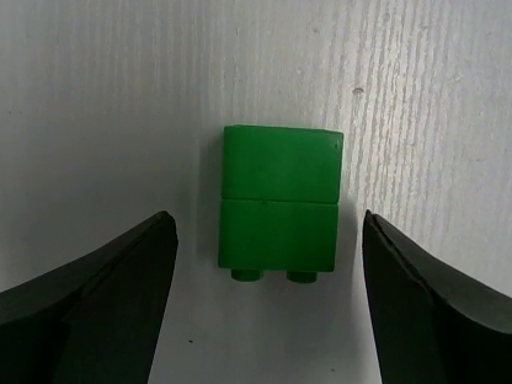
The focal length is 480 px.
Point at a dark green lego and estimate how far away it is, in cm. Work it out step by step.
Location: (281, 172)
Edge pixels: (277, 269), (284, 128)
Size in the image = sqrt((284 - 277)^2 + (269 - 128)^2) = 141 px
Physical size ≈ 3.8 cm
Distance from the camera = focal length * physical size / size in the image = 480 * 3.8 / 141 = 12.9 cm
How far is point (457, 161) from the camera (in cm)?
16.2
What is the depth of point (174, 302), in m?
0.161
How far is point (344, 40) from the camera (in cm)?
15.7
